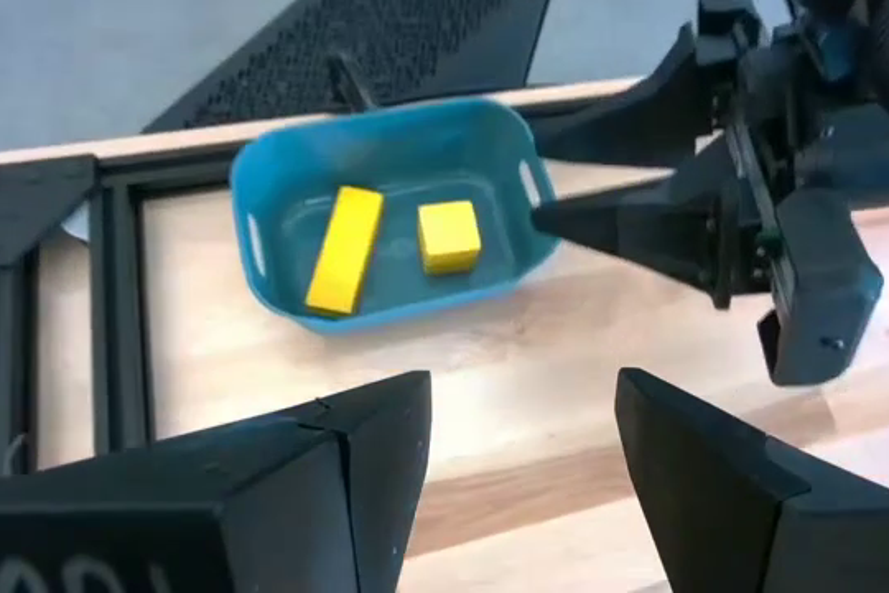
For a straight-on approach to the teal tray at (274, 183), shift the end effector 4.8 inches left and 0.6 inches up.
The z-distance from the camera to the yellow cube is 11.7 inches.
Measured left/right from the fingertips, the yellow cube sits 1.0 inches left.
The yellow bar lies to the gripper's left.
